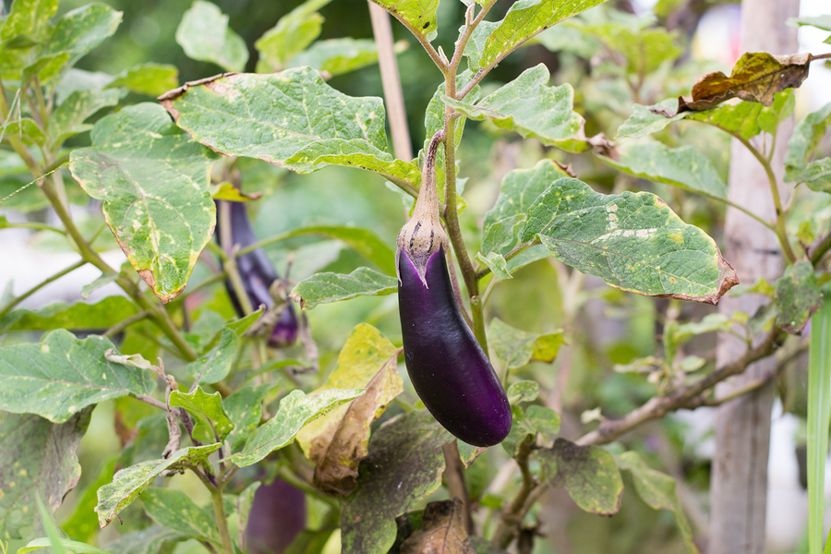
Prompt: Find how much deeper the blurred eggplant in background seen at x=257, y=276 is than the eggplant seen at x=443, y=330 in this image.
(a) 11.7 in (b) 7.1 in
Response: a

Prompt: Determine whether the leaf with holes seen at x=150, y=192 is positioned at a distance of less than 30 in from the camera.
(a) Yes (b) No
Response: a

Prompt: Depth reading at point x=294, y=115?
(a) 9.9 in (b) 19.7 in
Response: b

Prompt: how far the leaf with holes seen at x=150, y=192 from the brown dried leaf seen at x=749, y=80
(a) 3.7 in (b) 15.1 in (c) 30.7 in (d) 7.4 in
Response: b

